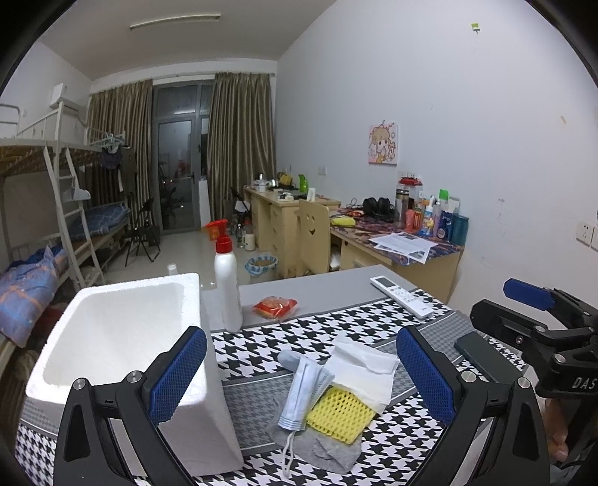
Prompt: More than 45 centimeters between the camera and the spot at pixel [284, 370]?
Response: no

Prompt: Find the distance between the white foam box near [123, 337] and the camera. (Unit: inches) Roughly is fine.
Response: roughly 9 inches

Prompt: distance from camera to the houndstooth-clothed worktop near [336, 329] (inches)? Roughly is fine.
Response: roughly 16 inches

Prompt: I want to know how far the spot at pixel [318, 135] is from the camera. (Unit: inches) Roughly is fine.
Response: roughly 86 inches

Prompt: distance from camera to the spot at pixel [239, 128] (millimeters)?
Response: roughly 3189 millimeters

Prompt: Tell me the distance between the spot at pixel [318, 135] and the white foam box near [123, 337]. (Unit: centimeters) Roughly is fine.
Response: roughly 247 centimeters

